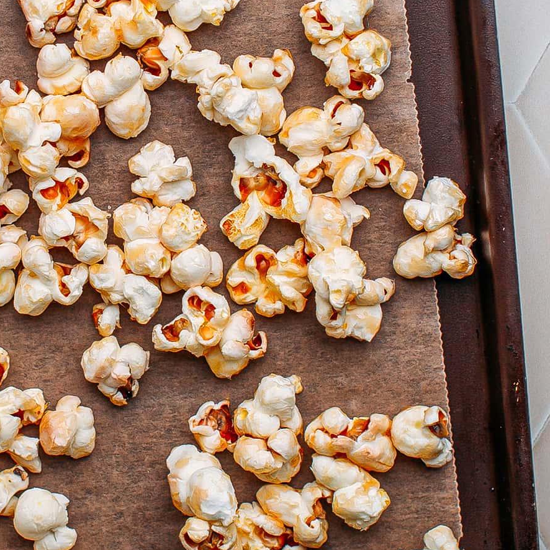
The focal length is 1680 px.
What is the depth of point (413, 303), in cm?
51.1
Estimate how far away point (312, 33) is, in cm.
50.7
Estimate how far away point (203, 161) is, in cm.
51.5
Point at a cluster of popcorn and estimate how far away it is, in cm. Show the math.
Location: (303, 506)
Endpoints: (175, 506), (449, 461)
Size in pixels = sqrt((449 - 175)^2 + (506 - 461)^2) = 278 px
Physical size: about 8.3 cm
Depth = focal length * physical size / size in pixels = 1680 * 8.3 / 278 = 50.2 cm
